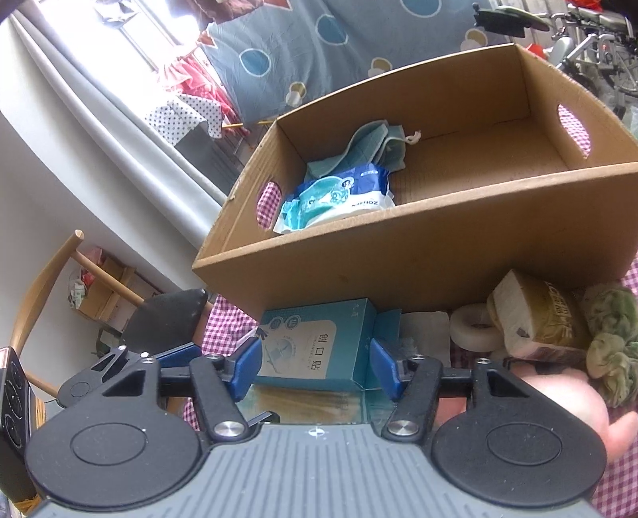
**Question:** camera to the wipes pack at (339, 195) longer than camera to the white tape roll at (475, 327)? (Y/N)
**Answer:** Y

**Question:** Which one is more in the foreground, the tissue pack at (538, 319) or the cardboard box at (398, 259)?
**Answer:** the tissue pack

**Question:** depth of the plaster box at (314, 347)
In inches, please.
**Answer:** about 8.4in

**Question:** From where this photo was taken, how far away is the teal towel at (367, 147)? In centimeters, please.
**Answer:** about 35.3cm

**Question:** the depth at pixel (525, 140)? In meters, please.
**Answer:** about 0.268m

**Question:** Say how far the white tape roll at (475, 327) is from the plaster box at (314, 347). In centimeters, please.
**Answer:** about 11.5cm

